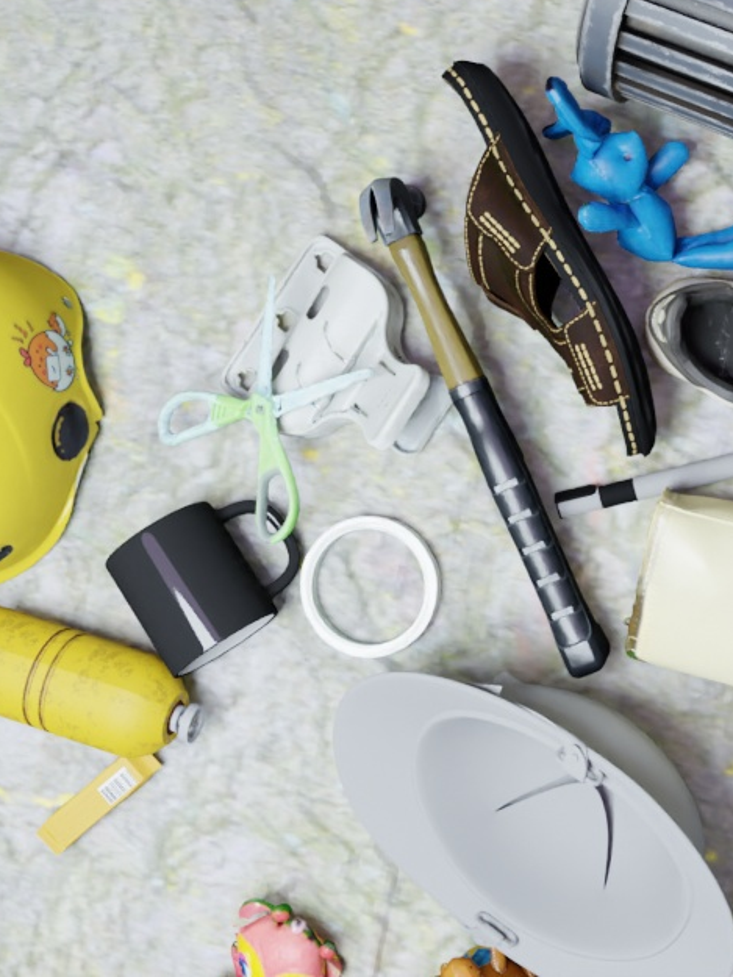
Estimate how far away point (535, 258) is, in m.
0.84
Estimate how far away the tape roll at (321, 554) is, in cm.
94.1
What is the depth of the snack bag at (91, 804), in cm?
96.9
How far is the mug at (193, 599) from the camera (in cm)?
93.5
